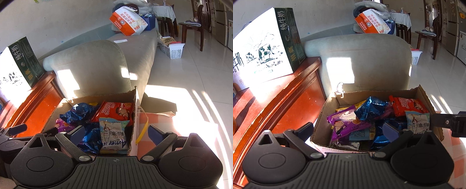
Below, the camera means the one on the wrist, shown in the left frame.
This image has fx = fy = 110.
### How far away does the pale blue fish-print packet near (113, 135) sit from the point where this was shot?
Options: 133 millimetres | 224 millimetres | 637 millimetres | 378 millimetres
224 millimetres

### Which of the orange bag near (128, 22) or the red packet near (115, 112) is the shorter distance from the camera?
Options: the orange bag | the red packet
the red packet

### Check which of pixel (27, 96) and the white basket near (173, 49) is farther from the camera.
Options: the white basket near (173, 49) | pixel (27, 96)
the white basket near (173, 49)

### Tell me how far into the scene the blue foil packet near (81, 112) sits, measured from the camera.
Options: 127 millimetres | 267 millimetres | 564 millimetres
267 millimetres

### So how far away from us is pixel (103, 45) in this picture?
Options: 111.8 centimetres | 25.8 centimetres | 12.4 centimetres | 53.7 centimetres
25.8 centimetres

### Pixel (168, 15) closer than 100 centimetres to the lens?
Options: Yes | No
No

